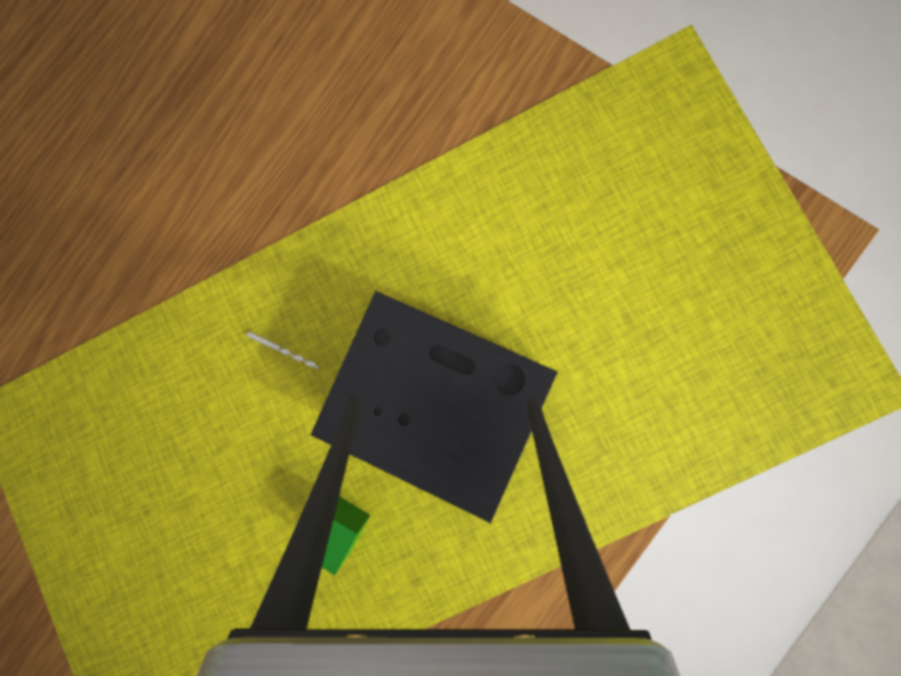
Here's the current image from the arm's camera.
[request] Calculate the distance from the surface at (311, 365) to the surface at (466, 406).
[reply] 12.3 cm
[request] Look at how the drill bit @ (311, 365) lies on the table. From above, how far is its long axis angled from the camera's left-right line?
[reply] 25 degrees
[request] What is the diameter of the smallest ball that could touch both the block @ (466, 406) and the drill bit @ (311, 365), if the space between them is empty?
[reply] 2.7 cm
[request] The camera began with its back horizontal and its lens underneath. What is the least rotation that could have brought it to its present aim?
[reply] 5 degrees
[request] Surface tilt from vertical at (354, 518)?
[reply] 0 degrees
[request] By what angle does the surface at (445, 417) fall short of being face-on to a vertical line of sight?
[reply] 0 degrees
